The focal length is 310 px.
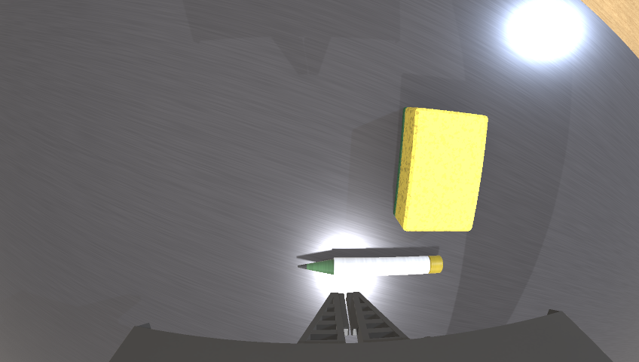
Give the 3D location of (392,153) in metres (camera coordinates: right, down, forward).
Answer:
(0.059, -0.022, 0.249)

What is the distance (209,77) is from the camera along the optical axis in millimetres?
233

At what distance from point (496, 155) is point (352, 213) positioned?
140mm

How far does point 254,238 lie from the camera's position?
10.47 inches

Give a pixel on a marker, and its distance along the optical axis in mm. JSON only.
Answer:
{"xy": [377, 265], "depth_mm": 257}

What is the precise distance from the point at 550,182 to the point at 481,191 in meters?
0.086

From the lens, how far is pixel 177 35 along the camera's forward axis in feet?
0.731

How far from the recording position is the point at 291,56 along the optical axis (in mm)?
230

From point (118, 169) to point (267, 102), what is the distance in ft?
0.505

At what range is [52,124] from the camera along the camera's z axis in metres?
0.237

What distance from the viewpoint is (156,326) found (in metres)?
0.293

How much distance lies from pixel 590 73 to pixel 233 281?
1.378 feet

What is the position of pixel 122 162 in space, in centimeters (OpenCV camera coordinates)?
(-18.0, -1.7, 24.8)

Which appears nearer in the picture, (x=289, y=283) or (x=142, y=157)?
(x=142, y=157)

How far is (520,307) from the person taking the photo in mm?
292

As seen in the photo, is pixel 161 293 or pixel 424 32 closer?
pixel 424 32

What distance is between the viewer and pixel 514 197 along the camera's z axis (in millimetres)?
259

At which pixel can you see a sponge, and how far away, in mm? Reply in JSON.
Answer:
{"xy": [439, 169], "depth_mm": 215}
